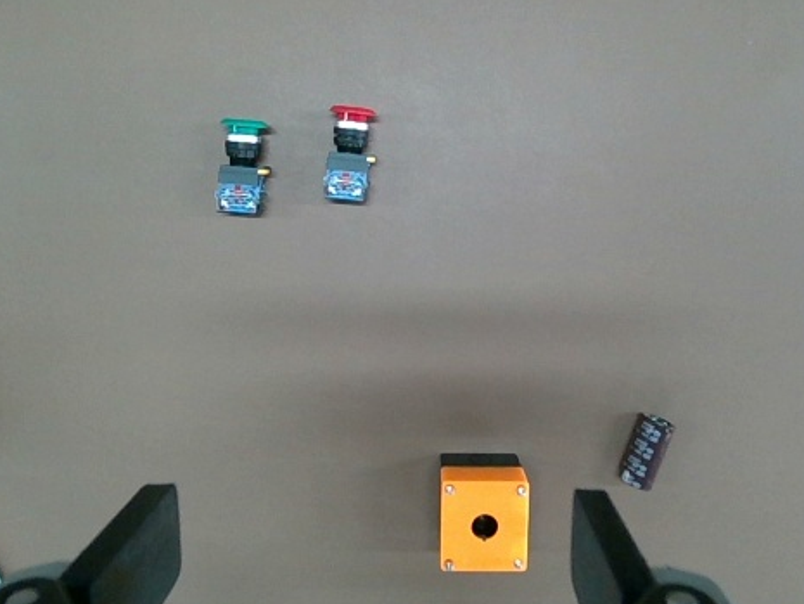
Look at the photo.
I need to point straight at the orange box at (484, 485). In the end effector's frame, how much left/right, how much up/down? 6.2 centimeters right, then 16.7 centimeters down
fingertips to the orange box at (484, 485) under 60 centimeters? Yes
